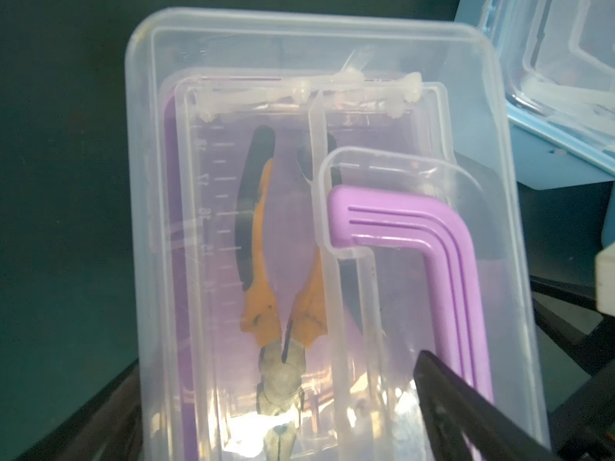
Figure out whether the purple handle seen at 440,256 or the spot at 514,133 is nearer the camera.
The purple handle seen at 440,256
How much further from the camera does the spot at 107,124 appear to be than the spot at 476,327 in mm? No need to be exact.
83 mm
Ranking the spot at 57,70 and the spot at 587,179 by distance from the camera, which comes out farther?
The spot at 587,179
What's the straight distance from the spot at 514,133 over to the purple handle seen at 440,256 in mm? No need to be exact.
158 mm
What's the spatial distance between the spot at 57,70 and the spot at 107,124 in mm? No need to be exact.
50 mm
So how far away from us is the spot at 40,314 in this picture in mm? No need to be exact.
162 mm
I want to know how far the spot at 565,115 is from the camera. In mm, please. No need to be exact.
166 mm
